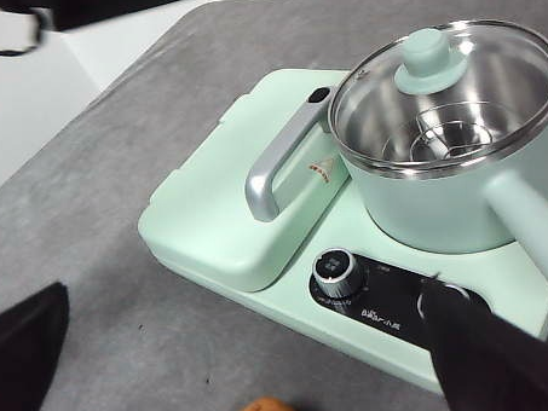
(1) If a label said the lid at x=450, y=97 is shorter than the knob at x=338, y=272, would the label be inaccurate?
Solution: yes
(2) Answer false or true: the lid would be the shorter one if set beside the knob.
Solution: false
(3) If x runs from the photo's left edge rightward, is the knob's x minus the lid's x negative?
Solution: yes
(4) Moving the lid the least distance sideways to touch a side border, which border, right or left, would it touch?
Solution: right
